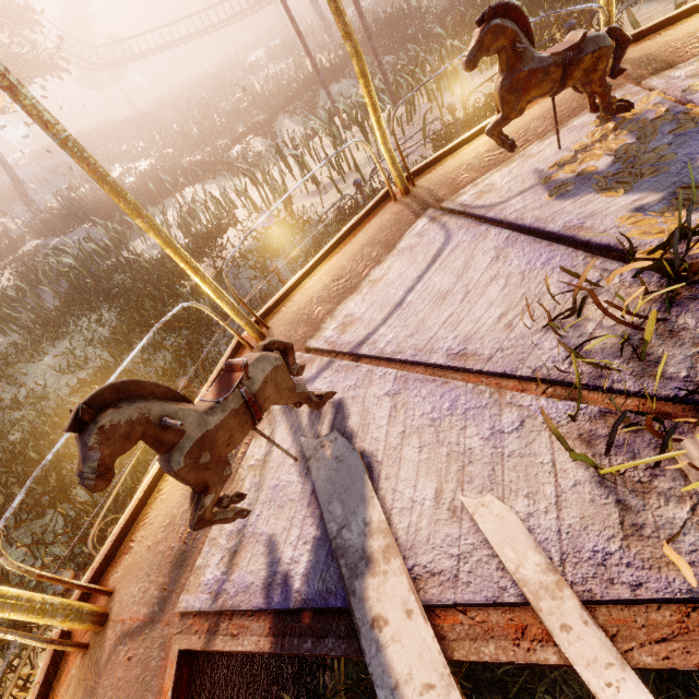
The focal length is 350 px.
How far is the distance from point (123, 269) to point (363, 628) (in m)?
12.9

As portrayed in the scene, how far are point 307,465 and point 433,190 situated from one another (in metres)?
2.58

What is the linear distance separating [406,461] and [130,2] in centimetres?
11995

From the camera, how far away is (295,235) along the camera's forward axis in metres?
7.63

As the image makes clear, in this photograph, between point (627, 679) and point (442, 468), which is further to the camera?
point (442, 468)

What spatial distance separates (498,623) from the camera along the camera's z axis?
1118 millimetres

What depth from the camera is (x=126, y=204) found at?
2.09m

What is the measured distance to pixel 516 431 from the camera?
4.75 feet

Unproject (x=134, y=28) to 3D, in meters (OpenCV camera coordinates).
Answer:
(-38.55, -57.58, 62.78)

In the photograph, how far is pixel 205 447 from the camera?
1417 mm

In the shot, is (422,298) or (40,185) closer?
(422,298)

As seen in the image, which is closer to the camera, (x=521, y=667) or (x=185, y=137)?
(x=521, y=667)

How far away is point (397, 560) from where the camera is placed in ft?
4.33

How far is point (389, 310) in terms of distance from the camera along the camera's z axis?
242 centimetres

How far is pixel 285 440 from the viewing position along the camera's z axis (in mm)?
2076

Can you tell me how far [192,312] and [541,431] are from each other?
653 cm

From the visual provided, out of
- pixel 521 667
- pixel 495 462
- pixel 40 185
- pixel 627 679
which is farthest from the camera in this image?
pixel 40 185

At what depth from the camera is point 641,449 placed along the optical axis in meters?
1.20

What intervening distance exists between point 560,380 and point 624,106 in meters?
2.21

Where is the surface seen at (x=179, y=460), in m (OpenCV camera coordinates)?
(-0.66, 0.43, 1.35)

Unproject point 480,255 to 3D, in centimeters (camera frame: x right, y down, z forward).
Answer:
(86, -62, 229)

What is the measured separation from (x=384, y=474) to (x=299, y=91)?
21.7 m

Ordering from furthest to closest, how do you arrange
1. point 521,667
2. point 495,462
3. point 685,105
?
point 685,105, point 521,667, point 495,462
